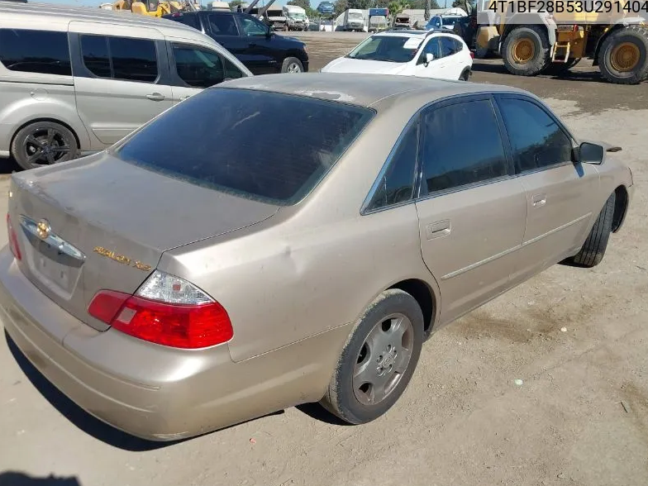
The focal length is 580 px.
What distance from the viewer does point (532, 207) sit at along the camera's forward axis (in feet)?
11.5

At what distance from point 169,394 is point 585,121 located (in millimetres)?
10783

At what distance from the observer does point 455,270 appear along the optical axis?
3.02m

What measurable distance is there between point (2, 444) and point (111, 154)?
57.8 inches

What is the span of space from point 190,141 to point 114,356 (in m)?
1.26

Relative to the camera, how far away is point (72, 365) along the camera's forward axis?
2192 mm

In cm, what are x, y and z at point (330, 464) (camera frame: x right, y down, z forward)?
(3, 98, 257)

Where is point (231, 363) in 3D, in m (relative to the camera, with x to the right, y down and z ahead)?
(-0.33, 0.44, 2.11)

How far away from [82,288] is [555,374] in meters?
2.55

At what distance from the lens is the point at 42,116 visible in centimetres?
622

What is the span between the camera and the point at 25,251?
2577 millimetres

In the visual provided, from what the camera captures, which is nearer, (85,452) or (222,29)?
(85,452)

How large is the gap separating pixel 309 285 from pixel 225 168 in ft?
2.47

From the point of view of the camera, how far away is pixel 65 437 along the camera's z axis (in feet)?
8.57

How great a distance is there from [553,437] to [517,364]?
64cm

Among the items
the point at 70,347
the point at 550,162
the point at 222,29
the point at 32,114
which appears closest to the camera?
the point at 70,347

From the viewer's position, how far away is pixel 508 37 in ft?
54.2

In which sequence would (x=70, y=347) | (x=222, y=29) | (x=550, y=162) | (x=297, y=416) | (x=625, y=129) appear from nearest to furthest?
(x=70, y=347)
(x=297, y=416)
(x=550, y=162)
(x=625, y=129)
(x=222, y=29)

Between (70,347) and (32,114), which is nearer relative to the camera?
(70,347)

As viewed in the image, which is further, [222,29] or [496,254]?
[222,29]

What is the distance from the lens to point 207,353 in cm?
205

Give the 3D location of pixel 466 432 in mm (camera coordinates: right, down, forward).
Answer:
(689, 916, 2813)

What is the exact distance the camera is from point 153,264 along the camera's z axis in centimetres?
201
